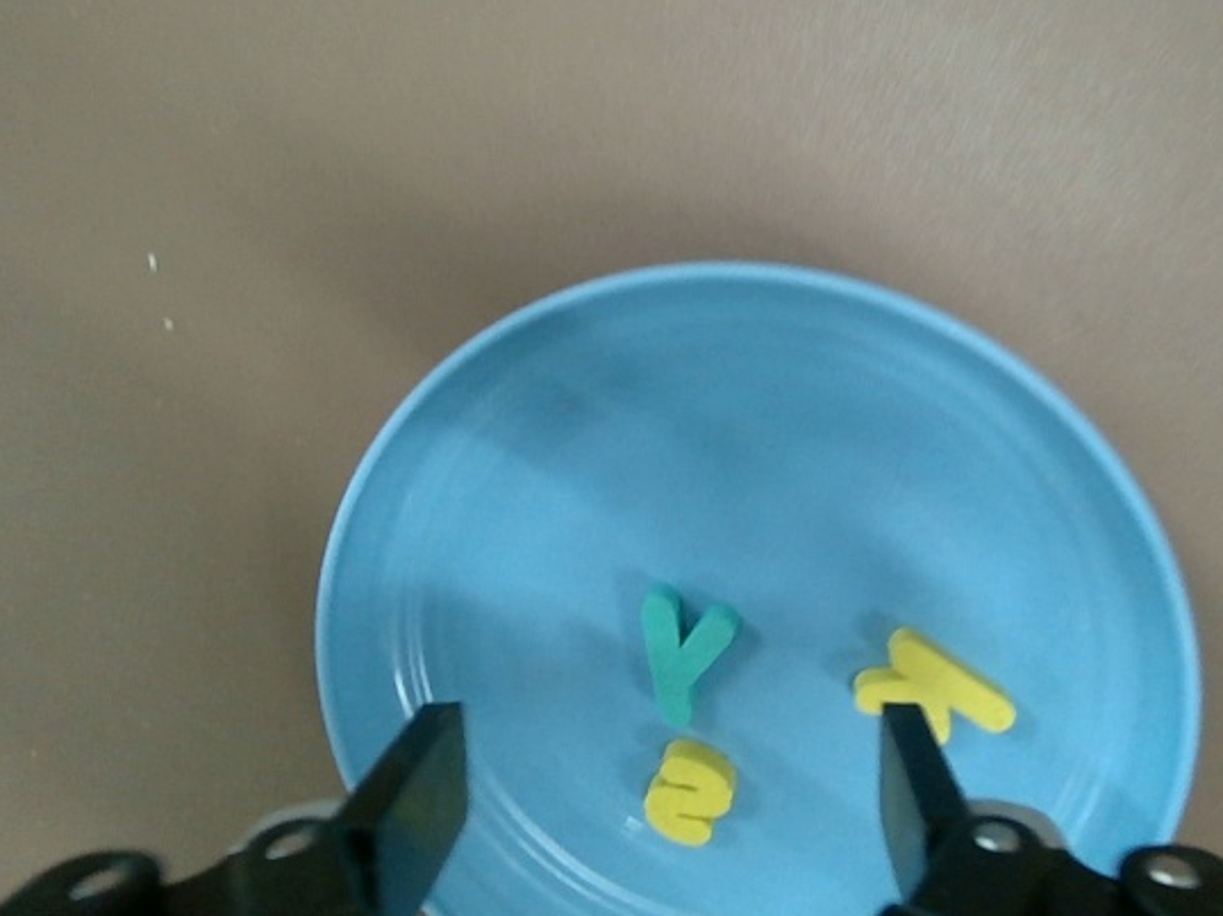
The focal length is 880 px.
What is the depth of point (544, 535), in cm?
21.5
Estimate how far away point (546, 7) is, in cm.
19.5
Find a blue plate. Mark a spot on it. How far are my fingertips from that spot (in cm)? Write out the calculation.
Where the fingertips would meet: pixel (672, 736), depth ~ 16.4 cm
Blue plate: pixel (744, 439), depth ~ 20.5 cm
Ahead = object depth - fingertip depth = 20.5 - 16.4 = 4.1 cm
Right of the fingertips ~ 1.4 cm
Down from the fingertips ~ -5.4 cm
Distance = sqrt(ahead**2 + right**2 + down**2) = sqrt(4.1**2 + 1.4**2 + (-5.4)**2) = 6.9 cm
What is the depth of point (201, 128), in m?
0.211
